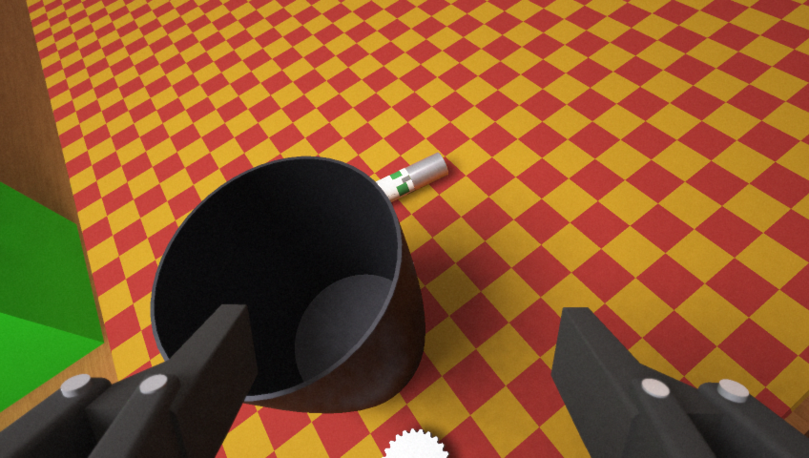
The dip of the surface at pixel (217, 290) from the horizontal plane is 88 degrees.
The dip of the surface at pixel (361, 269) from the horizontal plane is 81 degrees.
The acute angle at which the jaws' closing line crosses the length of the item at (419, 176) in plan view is 25 degrees.
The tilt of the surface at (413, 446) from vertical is 90 degrees.
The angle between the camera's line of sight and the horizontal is 59 degrees.
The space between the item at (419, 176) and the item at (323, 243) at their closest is 4 cm.
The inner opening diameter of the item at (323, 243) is 10 cm.
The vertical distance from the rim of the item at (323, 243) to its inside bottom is 11 cm.
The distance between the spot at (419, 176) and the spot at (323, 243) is 9 cm.
